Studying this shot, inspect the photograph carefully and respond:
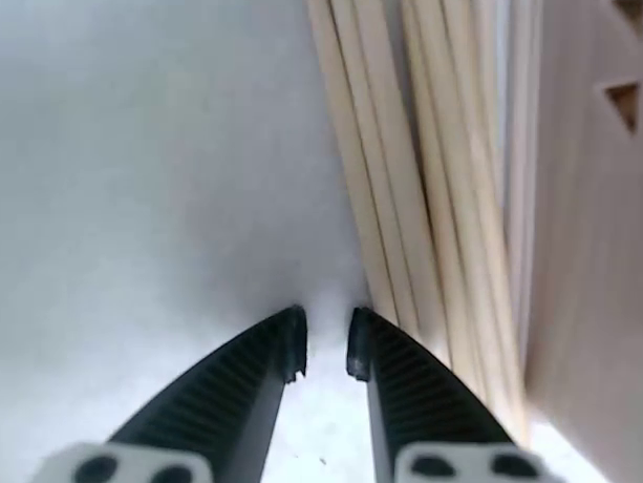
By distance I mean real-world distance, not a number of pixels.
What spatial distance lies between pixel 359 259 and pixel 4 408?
120mm

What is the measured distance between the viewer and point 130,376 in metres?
0.151

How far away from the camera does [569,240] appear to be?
0.450 ft

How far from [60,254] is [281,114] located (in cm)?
7.6

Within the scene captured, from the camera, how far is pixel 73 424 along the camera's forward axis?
15.2 cm

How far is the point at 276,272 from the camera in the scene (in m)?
0.149

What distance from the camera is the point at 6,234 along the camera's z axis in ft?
0.438

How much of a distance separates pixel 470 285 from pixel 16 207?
13.0cm

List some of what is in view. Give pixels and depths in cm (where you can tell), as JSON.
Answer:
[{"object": "cream perforated plastic basket", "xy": [598, 252]}, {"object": "white worktop", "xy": [141, 146], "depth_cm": 13.3}]

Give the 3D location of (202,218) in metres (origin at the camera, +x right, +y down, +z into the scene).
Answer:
(-0.035, -0.007, 0.141)

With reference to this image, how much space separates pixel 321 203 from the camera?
0.477 ft

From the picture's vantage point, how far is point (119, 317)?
5.72 inches

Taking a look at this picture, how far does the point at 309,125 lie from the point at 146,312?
75mm

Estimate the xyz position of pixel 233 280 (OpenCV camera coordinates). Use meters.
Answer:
(-0.027, 0.012, 0.148)

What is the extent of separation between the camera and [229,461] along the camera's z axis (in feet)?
0.270
